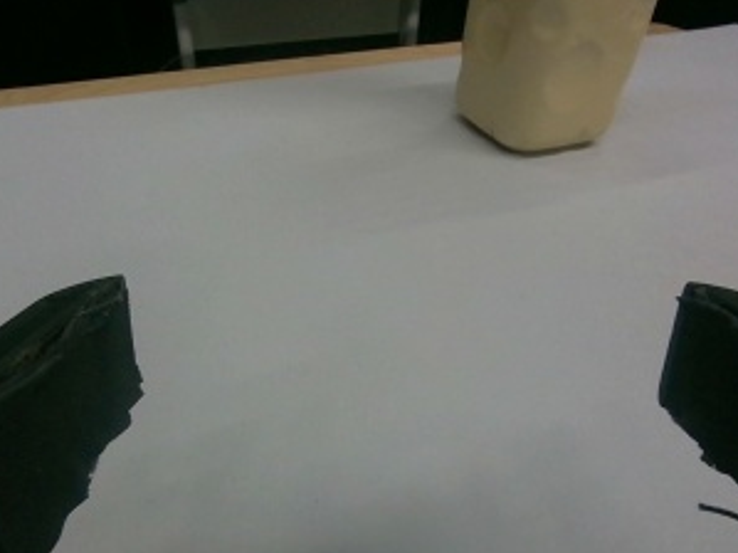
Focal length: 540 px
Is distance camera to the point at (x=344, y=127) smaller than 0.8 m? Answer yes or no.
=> Yes.
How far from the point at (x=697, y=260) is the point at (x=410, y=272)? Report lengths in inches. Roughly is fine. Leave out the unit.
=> 6
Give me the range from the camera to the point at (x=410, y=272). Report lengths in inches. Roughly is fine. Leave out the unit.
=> 9
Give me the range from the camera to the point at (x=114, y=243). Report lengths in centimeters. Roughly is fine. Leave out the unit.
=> 24
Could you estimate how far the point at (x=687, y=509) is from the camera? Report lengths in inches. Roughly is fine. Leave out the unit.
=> 6
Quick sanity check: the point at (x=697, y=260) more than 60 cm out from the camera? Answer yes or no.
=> No.
